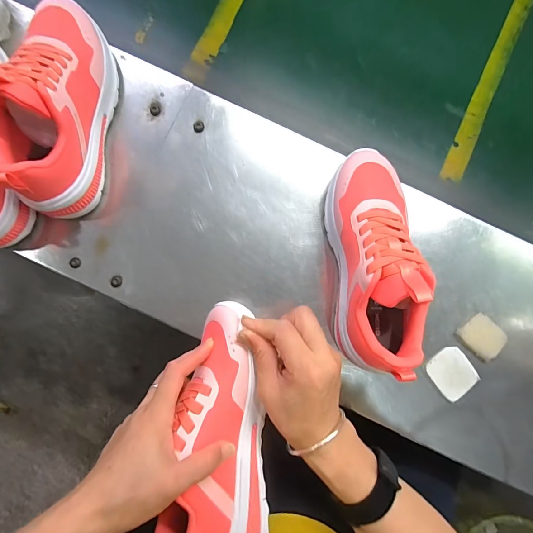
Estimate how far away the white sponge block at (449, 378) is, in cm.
38.7
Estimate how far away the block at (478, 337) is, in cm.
38.9
